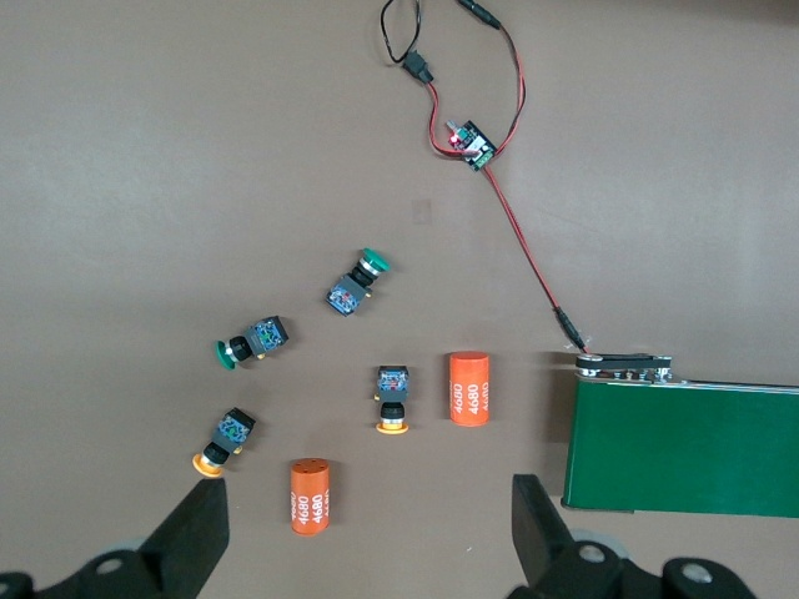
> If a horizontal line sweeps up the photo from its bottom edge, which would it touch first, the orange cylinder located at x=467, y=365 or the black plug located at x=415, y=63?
the orange cylinder
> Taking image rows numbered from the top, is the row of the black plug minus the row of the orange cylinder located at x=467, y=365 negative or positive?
negative
